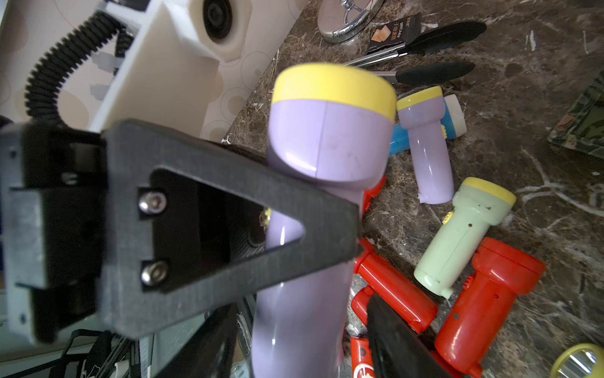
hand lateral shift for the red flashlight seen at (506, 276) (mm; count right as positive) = +182
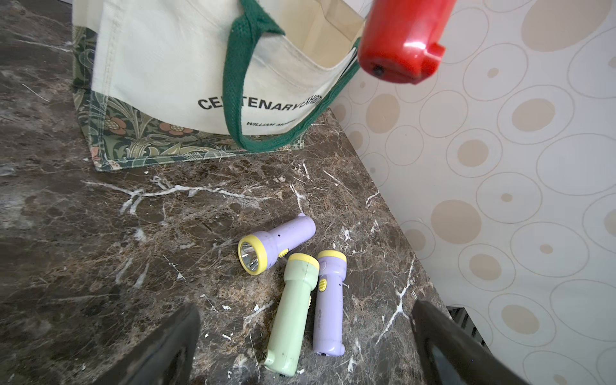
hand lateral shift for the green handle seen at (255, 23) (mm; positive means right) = -32
